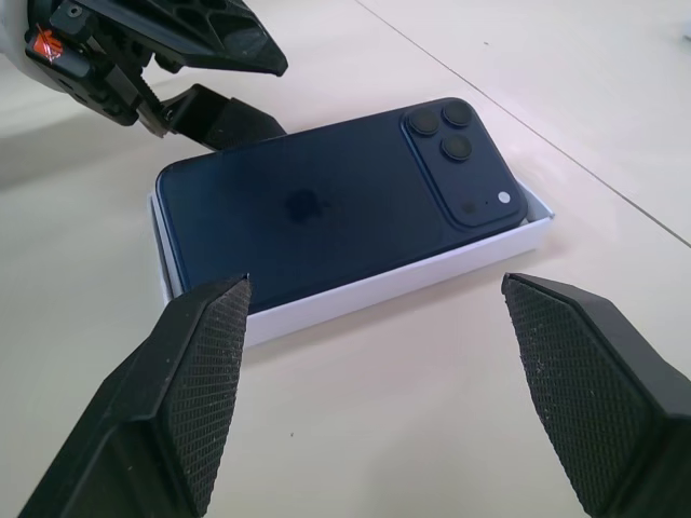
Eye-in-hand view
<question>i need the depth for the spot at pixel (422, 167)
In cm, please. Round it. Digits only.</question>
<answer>21</answer>
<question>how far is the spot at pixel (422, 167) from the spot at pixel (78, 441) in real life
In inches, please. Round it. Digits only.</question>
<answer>7</answer>
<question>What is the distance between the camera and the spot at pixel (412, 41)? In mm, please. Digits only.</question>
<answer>404</answer>
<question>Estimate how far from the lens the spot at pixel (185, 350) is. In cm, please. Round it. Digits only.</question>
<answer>7</answer>
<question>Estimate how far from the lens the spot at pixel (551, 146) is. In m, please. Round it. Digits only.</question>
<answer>0.29</answer>
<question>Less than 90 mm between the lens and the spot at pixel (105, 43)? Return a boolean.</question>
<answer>False</answer>
